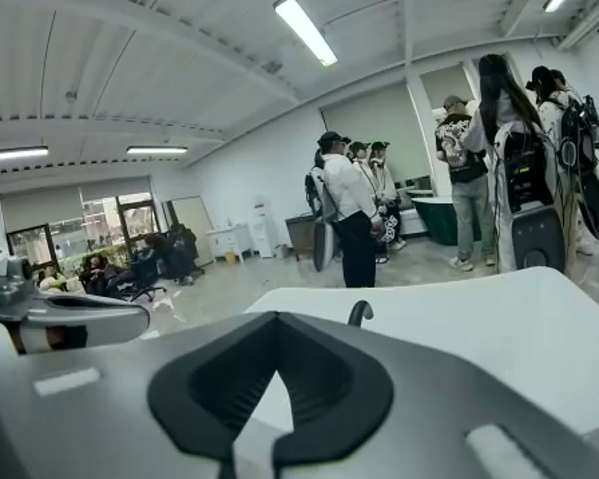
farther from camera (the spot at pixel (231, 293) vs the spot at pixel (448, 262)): spot at pixel (231, 293)
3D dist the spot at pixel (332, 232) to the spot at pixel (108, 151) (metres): 4.35
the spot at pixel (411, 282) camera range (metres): 1.89
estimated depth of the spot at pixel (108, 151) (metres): 2.67
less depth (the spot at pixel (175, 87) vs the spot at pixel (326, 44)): spot at pixel (326, 44)
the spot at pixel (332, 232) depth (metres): 1.55
